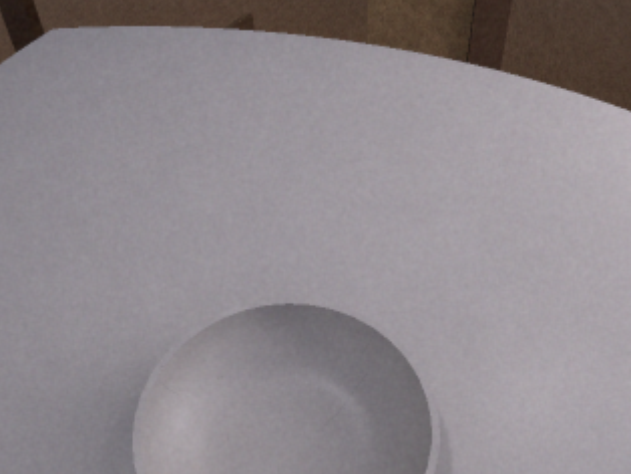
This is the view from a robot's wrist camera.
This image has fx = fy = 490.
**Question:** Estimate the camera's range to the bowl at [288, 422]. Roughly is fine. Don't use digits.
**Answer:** seven inches

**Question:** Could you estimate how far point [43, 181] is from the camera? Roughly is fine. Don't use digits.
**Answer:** twelve inches

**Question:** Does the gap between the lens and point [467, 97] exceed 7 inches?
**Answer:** yes

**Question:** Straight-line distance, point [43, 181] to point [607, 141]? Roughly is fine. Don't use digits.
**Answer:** seventeen inches

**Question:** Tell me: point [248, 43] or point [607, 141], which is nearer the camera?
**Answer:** point [607, 141]

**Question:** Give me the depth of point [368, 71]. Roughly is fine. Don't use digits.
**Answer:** sixteen inches

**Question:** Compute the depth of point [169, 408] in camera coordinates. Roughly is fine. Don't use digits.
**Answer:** seven inches

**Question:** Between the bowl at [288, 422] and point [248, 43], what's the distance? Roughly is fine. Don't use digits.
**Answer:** fifteen inches

